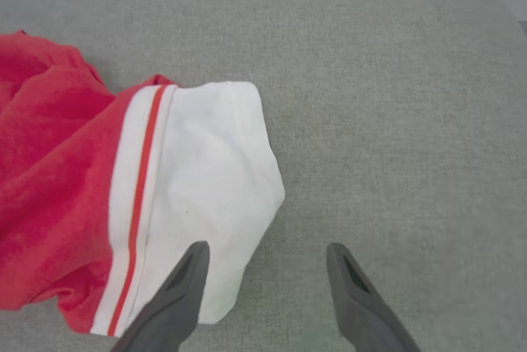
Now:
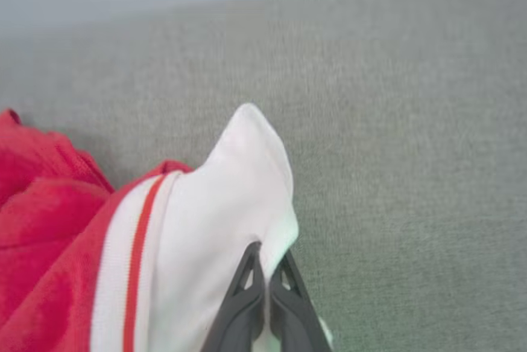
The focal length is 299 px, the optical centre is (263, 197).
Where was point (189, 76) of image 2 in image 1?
[182, 19]
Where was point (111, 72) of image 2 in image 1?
[113, 10]
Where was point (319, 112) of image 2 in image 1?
[291, 56]
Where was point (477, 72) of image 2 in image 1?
[422, 36]
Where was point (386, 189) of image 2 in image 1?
[338, 119]
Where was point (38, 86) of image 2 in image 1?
[46, 16]
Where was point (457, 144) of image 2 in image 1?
[399, 90]
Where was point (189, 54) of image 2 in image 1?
[183, 1]
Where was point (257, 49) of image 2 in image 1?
[243, 2]
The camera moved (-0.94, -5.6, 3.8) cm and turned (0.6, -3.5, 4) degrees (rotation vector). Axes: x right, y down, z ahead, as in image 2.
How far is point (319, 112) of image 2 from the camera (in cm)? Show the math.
Match in image 1: (291, 56)
Lens distortion: small
Without the rotation = (291, 56) rotated by (-0.6, 3.5, -4) degrees = (300, 57)
Parallax in y = 57 − 112 = -55 px
Pixels from centre = 57 − 197 = -140 px
Depth = (focal length × move down − pixels from centre × move ahead) ÷ parallax = (299 × (-5.6) − (-140) × 3.8) ÷ (-55) = (-1674.4 − (-532)) ÷ (-55) = -1142.4 ÷ (-55) = 20.8 cm
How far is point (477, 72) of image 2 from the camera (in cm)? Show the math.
Match in image 1: (422, 36)
Lens distortion: too large to triangulate
Estimated depth ≈ 20.0 cm
